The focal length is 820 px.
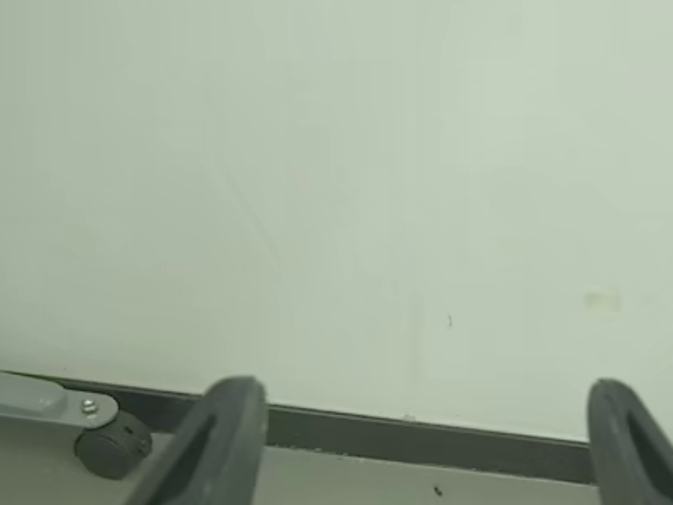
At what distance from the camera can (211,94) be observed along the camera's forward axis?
2.116 feet

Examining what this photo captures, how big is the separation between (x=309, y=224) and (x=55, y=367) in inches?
11.69

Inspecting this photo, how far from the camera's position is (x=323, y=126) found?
2.105 feet

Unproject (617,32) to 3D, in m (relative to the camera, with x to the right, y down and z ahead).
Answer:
(0.199, -0.153, 0.576)

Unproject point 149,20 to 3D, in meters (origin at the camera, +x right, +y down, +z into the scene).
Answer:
(-0.130, -0.163, 0.627)

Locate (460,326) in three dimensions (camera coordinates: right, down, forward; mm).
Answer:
(112, 65, 706)

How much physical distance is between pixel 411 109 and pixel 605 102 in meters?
0.14

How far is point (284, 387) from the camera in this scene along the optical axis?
0.76m

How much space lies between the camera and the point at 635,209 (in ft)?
2.07

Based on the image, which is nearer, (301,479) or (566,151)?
(566,151)

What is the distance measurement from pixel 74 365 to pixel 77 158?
211 millimetres

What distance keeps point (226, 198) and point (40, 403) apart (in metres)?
0.26

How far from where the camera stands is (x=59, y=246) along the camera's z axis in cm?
72.7

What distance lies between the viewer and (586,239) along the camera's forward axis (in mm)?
649

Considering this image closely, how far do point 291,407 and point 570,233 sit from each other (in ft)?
1.01

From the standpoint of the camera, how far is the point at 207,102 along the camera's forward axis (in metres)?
0.65

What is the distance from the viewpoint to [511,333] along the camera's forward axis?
27.60 inches

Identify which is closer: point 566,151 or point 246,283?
point 566,151

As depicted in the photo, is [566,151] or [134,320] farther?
[134,320]

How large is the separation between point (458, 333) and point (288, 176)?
7.85 inches

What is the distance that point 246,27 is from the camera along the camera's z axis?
618mm
